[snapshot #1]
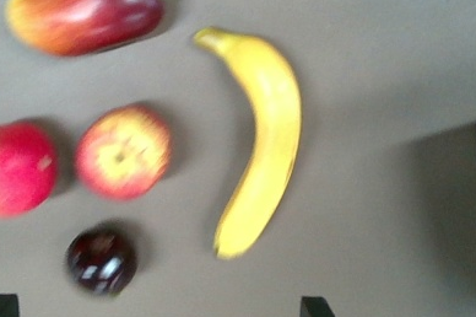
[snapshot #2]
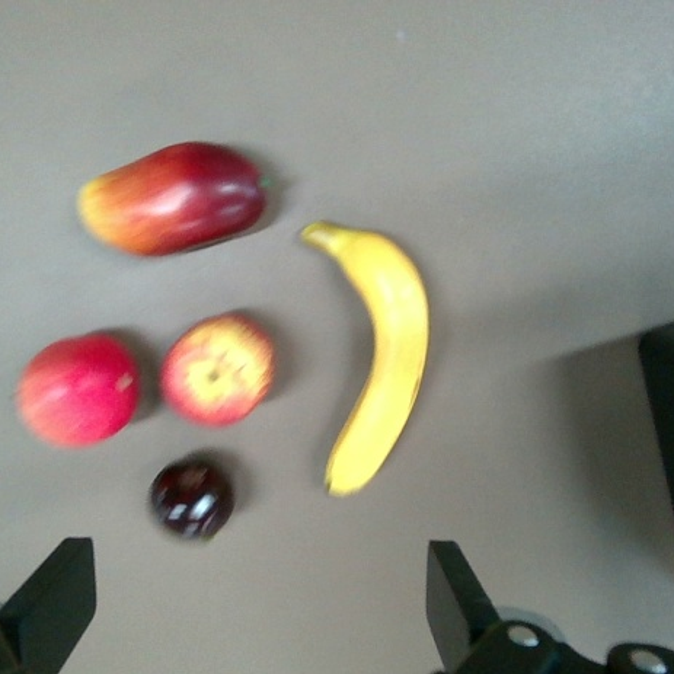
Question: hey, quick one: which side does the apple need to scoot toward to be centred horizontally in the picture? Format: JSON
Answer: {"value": "right"}

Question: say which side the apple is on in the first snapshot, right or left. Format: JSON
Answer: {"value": "left"}

